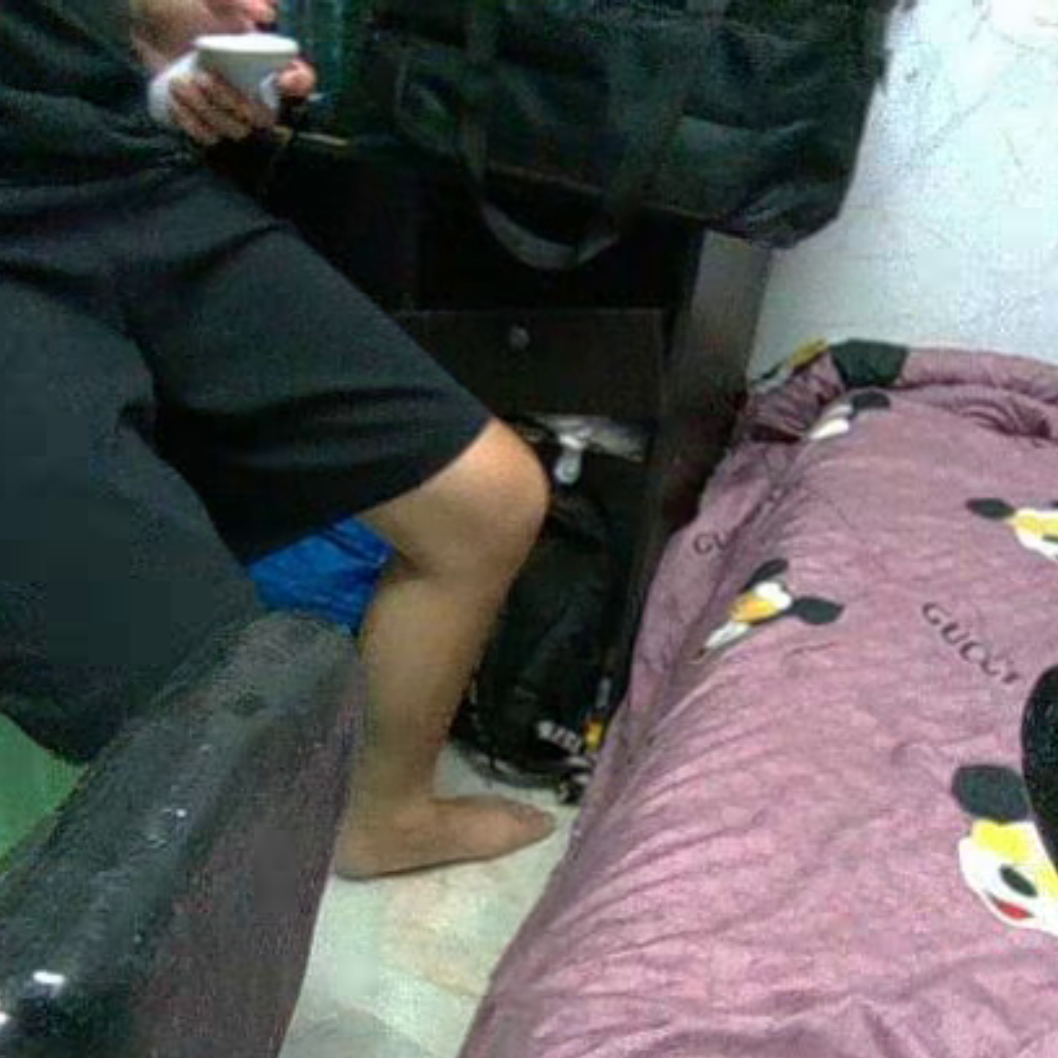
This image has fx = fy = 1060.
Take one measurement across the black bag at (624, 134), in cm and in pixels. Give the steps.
Physical span ≈ 47.1 cm
Opposite edges: (343, 134), (859, 134)
Span in the image = 859 − 343 = 516 px
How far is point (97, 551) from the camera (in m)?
0.540
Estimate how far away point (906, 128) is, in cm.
117.4
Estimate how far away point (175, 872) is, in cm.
6.2
